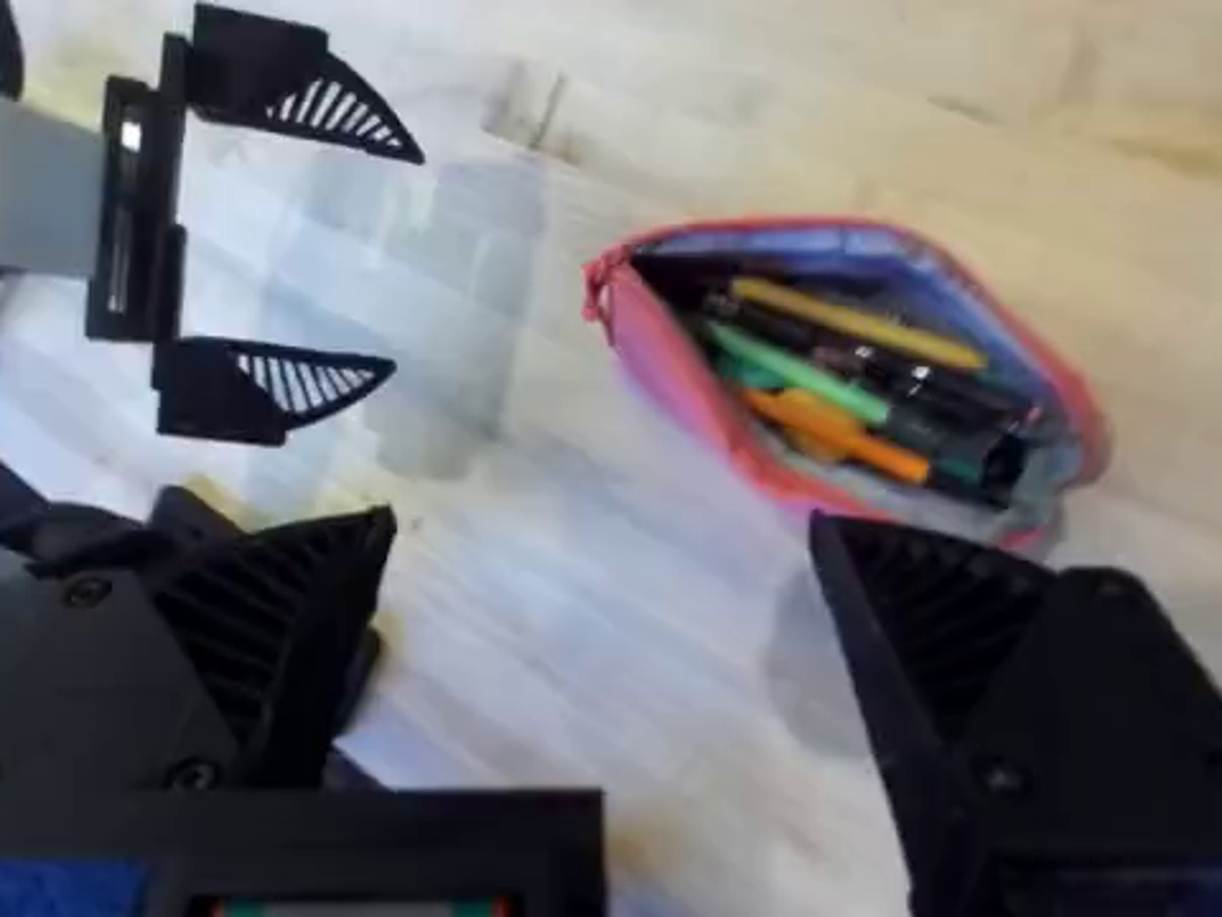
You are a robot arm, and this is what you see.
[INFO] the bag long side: 184 millimetres
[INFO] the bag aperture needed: 111 millimetres
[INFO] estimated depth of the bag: 365 millimetres
